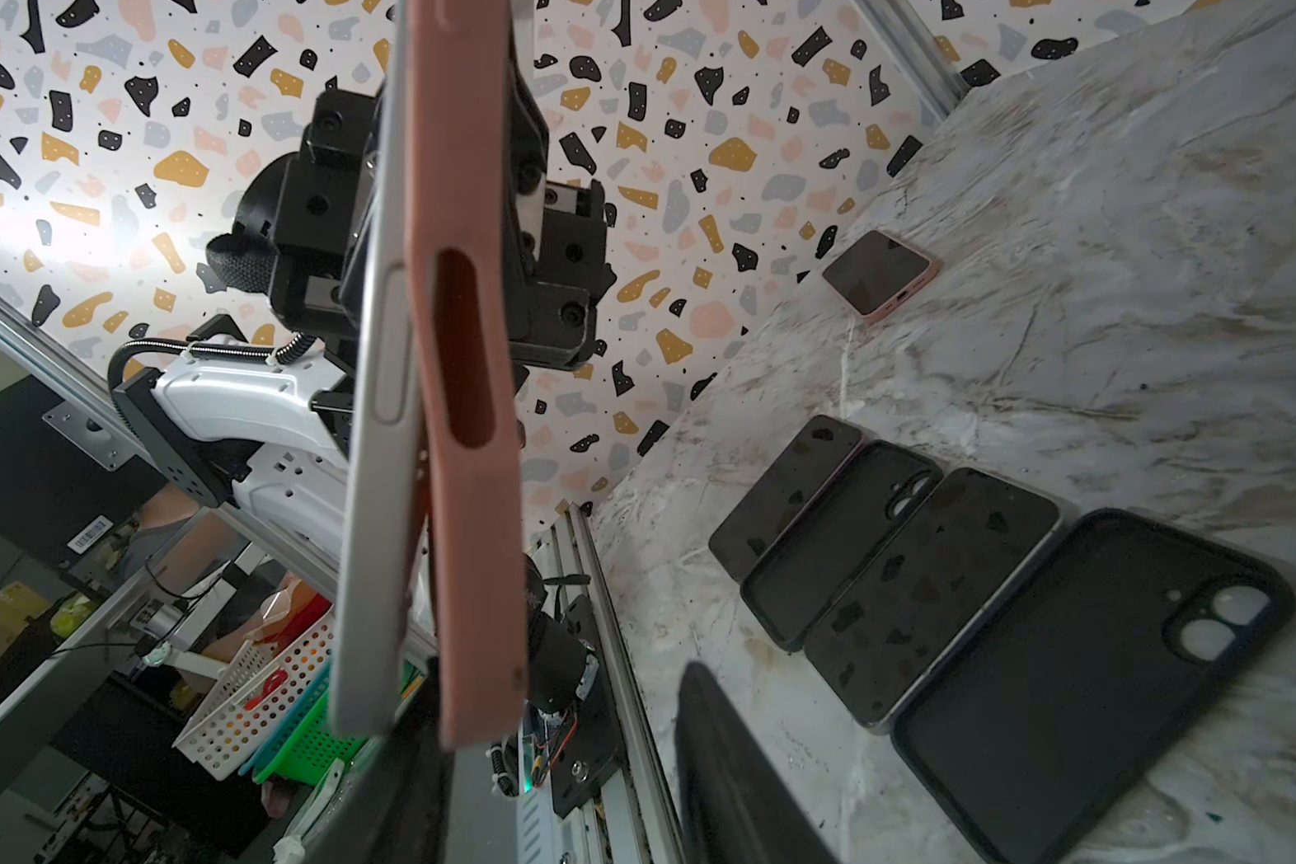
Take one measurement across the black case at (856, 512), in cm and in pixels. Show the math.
Physical span ≈ 15.1 cm
Opposite edges: (762, 624), (909, 451)
Span in pixels = √((909 - 762)² + (624 - 451)²) = 227 px
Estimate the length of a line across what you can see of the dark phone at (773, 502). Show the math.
Physical span ≈ 14.5 cm
Opposite edges: (721, 563), (842, 423)
Span in pixels = √((842 - 721)² + (563 - 423)²) = 185 px
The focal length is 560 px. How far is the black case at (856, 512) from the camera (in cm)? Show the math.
Distance = focal length · physical span / span in pixels = 560 · 15.1 / 227 = 37.3 cm
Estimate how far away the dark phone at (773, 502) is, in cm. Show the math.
Distance = focal length · physical span / span in pixels = 560 · 14.5 / 185 = 43.9 cm
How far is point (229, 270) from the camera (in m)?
0.252
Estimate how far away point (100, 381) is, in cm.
71.9
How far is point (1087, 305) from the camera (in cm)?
35.7
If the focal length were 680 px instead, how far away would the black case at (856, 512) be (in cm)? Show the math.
Distance = focal length · physical span / span in pixels = 680 · 15.1 / 227 = 45.2 cm
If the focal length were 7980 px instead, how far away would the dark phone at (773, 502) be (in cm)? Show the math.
Distance = focal length · physical span / span in pixels = 7980 · 14.5 / 185 = 625.5 cm
